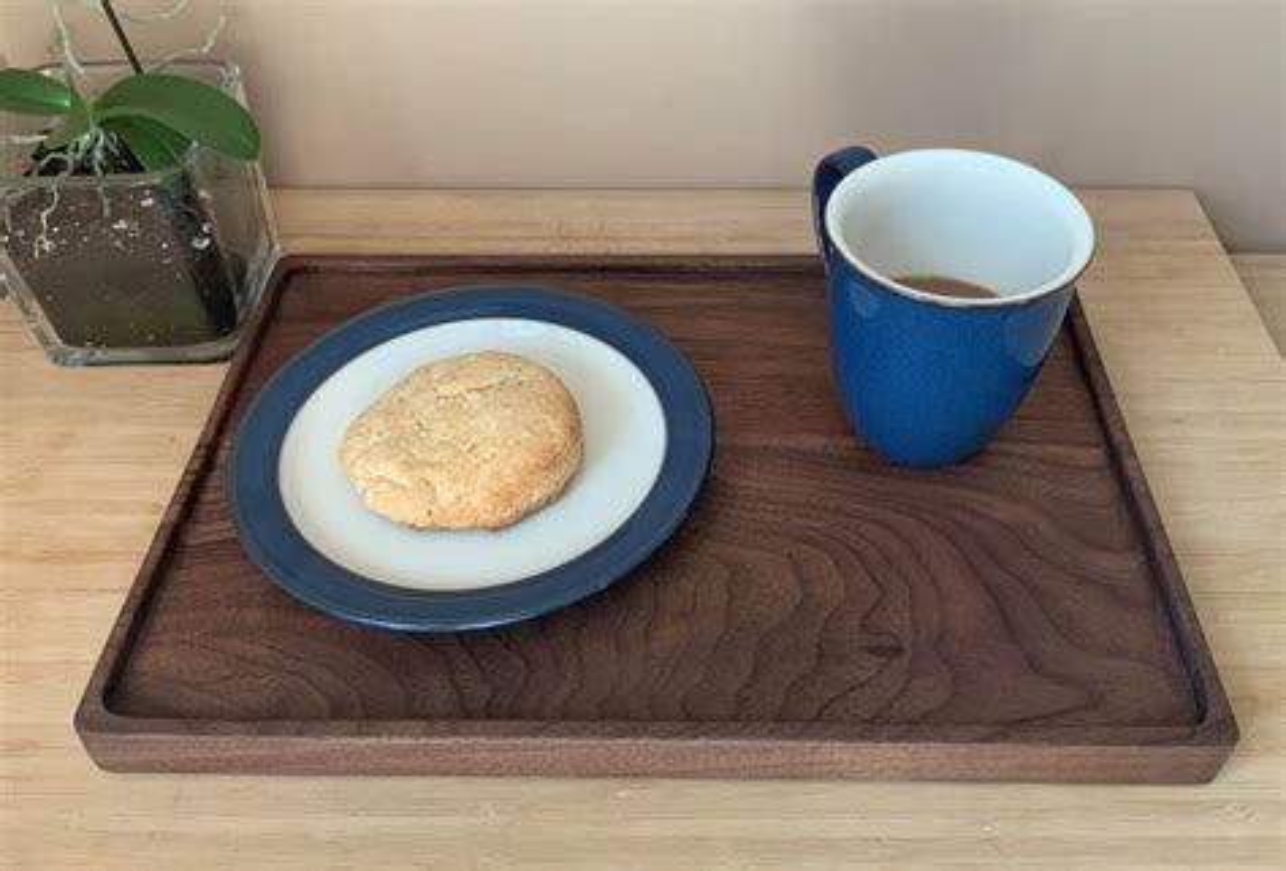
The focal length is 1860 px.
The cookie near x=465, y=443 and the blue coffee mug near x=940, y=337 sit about 18.0 cm from each other.
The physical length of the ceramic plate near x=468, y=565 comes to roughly 18.5 cm.
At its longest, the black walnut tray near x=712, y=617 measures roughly 37.8 cm.
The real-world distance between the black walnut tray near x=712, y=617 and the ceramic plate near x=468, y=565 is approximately 9.1 cm.
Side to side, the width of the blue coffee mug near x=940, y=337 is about 9.2 cm.
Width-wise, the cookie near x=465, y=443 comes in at 9.0 cm.
